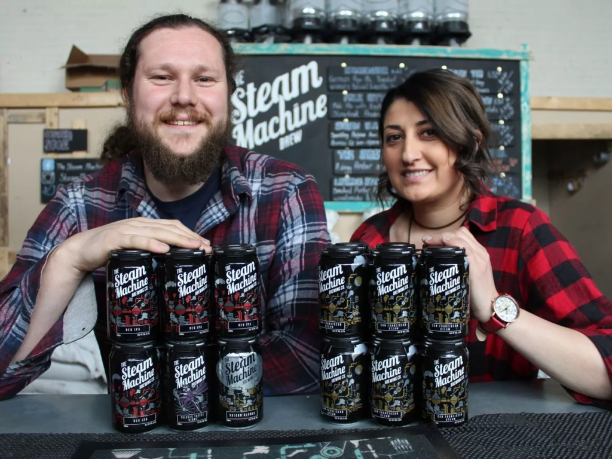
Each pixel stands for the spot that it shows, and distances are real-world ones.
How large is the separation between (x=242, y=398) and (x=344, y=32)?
263 cm

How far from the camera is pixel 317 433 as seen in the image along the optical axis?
0.78 metres

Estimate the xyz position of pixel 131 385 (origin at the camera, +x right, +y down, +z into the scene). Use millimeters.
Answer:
(-260, 232, 785)

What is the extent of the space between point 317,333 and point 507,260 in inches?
19.9

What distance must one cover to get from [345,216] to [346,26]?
1.07m

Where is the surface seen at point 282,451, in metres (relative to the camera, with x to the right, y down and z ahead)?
(-0.03, 0.30, 0.70)

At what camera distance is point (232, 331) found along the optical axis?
0.81 meters

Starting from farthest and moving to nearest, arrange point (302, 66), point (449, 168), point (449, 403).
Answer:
point (302, 66) > point (449, 168) > point (449, 403)

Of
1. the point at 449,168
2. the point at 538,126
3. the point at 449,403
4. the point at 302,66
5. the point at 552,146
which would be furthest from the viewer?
the point at 552,146

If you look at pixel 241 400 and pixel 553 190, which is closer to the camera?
pixel 241 400

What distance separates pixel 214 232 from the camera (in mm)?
1318

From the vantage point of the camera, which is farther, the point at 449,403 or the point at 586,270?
the point at 586,270

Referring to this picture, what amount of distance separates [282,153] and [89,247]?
6.59 ft

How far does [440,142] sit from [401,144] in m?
0.10

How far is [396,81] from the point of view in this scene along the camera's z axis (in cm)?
298

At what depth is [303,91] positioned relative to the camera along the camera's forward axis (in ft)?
9.59

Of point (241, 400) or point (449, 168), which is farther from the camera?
point (449, 168)

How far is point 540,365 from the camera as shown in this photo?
970 mm

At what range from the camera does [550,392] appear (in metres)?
1.01

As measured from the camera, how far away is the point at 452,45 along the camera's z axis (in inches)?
127

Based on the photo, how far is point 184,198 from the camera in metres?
1.37

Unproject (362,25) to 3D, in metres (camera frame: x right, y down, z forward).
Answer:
(0.33, -1.18, 3.05)

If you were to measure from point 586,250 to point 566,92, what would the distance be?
1232 millimetres
